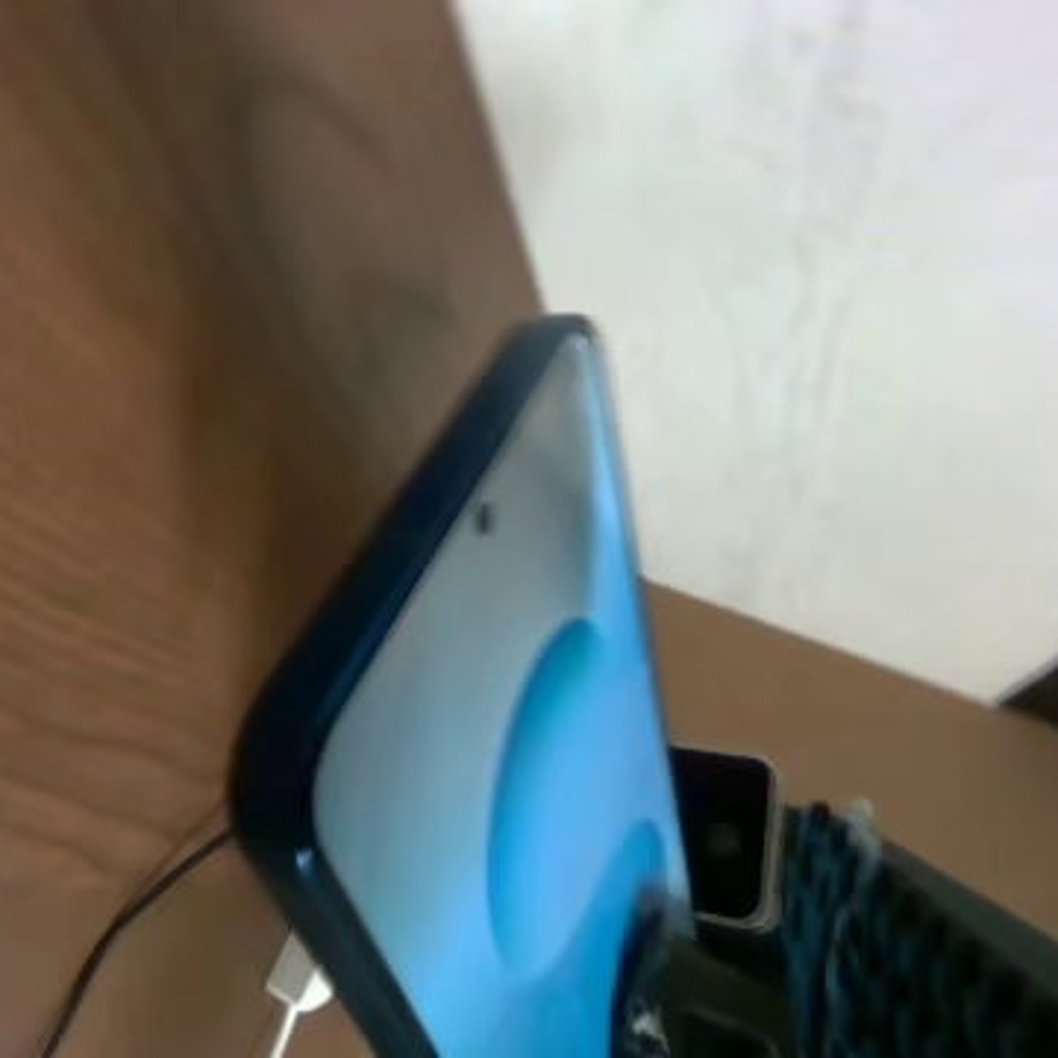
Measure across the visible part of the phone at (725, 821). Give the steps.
Physical size: about 4.1 cm
Opposite edges: (725, 753), (725, 924)
Apparent size = 924 - 753 = 171 px
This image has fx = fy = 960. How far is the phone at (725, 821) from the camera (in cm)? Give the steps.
Depth = focal length * physical size / apparent size = 960 * 4.1 / 171 = 23.0 cm
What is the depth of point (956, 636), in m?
0.754
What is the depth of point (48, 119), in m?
0.228
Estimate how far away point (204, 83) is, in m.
0.267
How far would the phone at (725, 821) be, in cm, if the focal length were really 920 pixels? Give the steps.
Depth = focal length * physical size / apparent size = 920 * 4.1 / 171 = 22.1 cm
